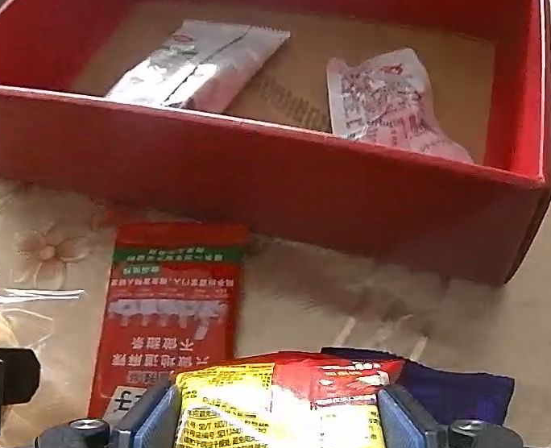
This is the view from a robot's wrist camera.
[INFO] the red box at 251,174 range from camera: 23.0 cm
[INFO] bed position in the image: Not visible
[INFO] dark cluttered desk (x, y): Not found
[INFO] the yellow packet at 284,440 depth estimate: 12.1 cm
